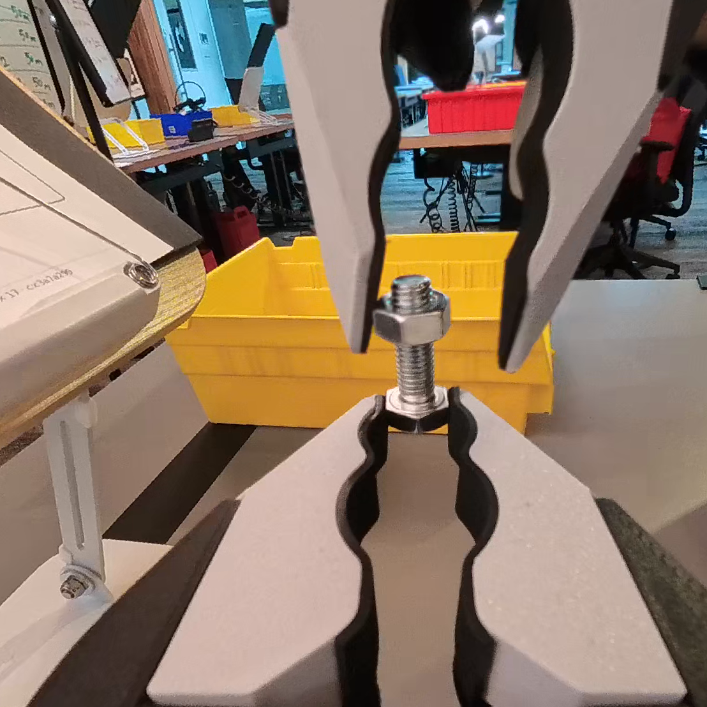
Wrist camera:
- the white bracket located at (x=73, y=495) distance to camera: 25.4 cm
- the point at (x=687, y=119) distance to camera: 209.1 cm
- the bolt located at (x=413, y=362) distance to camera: 12.2 cm
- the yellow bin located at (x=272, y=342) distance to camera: 38.8 cm
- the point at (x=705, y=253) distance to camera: 288.9 cm
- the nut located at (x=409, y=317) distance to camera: 11.5 cm
